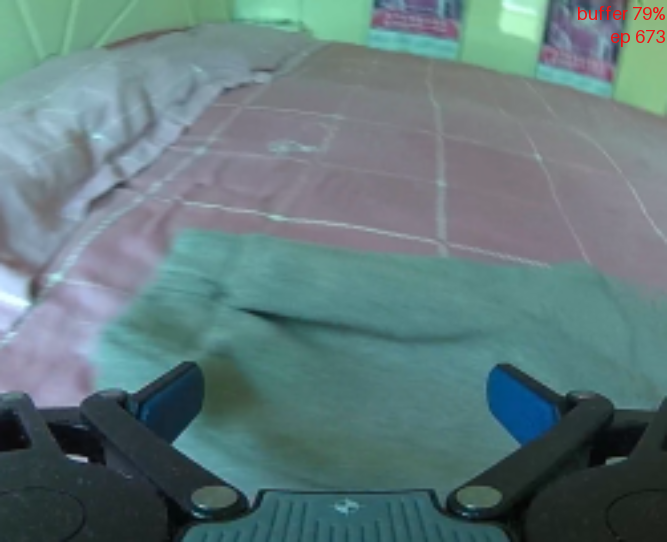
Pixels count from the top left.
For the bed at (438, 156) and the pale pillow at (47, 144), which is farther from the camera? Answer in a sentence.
The bed is farther.
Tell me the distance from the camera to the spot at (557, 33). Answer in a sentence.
Its depth is about 63.4 in.
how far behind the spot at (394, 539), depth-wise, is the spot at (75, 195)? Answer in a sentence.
The gap is 13.5 in.
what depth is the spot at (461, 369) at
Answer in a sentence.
It's about 10.1 in away.
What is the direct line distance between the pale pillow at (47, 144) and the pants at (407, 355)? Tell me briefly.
Around 16.5 in.
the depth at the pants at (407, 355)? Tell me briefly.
10.3 in from the camera.
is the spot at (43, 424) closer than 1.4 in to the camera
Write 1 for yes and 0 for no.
0
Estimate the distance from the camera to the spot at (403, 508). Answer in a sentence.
That's 2.4 in.
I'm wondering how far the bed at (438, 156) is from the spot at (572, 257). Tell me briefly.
Just about 9.2 in.
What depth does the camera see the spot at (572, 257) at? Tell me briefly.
15.8 in or so.
